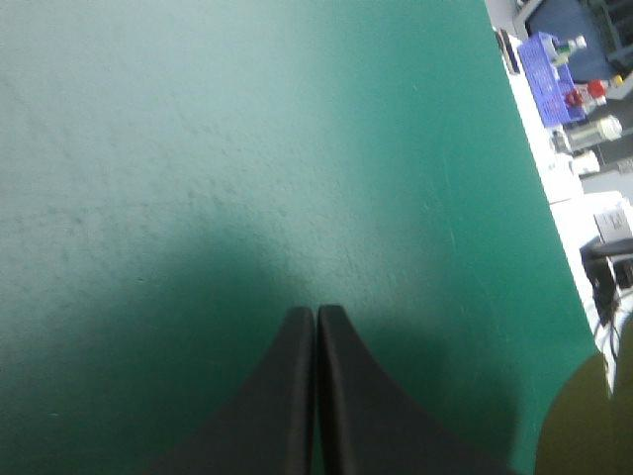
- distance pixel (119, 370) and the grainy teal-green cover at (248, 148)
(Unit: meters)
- 0.182 m
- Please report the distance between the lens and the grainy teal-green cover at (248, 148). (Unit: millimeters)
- 373 mm
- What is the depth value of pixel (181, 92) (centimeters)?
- 34.3 cm
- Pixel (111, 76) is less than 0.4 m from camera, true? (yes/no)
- yes
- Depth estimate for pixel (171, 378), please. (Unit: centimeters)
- 28.1 cm
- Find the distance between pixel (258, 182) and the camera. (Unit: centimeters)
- 37.2 cm
